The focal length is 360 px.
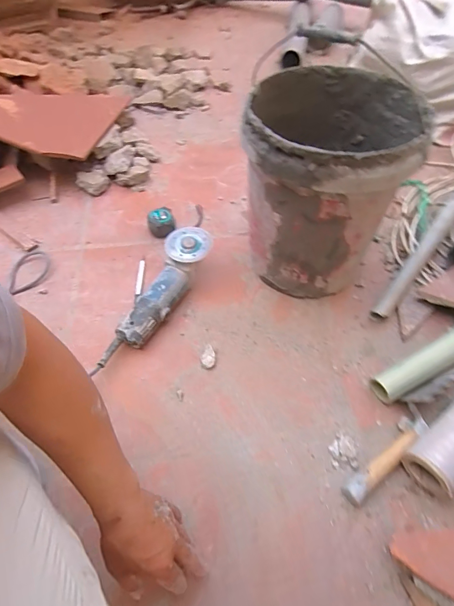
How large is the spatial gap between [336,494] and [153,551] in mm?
292

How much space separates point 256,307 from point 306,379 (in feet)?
0.614

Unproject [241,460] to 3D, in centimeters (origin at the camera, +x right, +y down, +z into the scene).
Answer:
(2.3, 25.4, 58.2)

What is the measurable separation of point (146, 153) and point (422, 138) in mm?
790

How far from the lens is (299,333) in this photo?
2.385 ft

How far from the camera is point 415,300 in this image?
2.475 ft

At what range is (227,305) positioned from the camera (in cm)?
77.5

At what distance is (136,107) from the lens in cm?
127.4

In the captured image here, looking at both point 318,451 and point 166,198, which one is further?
point 166,198

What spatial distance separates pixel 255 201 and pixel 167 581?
56.3cm

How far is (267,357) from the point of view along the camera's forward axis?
692mm

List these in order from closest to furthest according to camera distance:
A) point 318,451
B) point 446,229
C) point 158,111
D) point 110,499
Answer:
1. point 110,499
2. point 318,451
3. point 446,229
4. point 158,111

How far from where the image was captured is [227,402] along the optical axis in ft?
2.093

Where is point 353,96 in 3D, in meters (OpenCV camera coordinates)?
(0.243, -0.399, 0.698)

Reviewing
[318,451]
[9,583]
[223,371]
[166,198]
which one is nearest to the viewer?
[9,583]

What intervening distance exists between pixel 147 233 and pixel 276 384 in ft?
1.673

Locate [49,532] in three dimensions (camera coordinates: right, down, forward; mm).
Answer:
(-142, 183, 288)

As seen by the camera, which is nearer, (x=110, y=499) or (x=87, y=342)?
(x=110, y=499)

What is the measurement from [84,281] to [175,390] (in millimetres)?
342

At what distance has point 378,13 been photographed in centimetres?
120.8

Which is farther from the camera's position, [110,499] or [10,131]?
[10,131]

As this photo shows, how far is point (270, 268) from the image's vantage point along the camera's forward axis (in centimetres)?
75.1

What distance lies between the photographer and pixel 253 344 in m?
0.713
